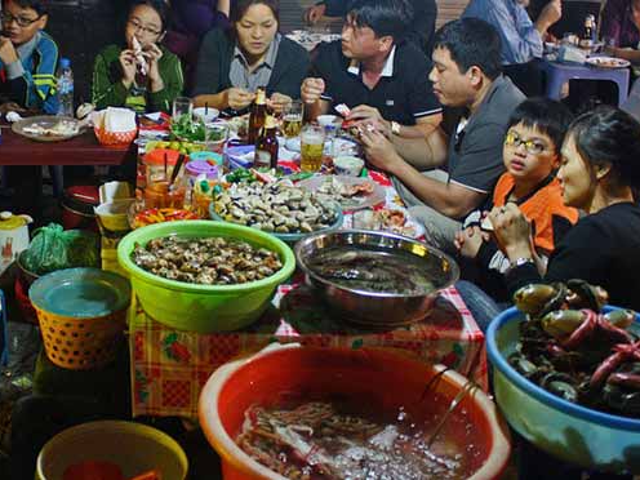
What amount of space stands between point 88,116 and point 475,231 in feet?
7.67

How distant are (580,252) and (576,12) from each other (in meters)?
5.72

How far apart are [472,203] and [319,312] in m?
2.26

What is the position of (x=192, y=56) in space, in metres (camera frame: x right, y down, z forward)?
(-0.90, -1.31, 5.80)

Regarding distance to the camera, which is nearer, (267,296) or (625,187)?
(267,296)

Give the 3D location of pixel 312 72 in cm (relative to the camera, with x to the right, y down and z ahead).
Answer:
(-5, -115, 568)

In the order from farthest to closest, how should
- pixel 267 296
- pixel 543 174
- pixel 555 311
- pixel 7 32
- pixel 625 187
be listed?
pixel 7 32
pixel 543 174
pixel 625 187
pixel 267 296
pixel 555 311

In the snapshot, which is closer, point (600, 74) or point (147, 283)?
point (147, 283)

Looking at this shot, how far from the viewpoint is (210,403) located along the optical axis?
2.03 m

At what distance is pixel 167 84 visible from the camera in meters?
5.36

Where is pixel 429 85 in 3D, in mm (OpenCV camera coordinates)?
(691, -989, 5406)

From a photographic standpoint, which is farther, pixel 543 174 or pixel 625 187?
pixel 543 174

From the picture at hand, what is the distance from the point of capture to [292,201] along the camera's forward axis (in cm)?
303

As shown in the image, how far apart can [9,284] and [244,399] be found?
2709mm

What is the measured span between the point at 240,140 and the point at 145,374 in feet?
7.02

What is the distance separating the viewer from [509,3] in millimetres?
7045

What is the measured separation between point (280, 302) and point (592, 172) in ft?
3.98

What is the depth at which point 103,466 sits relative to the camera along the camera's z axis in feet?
9.30

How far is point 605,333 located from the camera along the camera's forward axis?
1.96 m

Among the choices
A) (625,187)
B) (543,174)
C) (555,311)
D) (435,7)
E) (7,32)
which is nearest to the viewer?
(555,311)

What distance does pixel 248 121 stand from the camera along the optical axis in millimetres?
4539

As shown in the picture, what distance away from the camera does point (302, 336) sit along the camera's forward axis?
2.45 metres

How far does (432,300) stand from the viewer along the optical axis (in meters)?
2.47
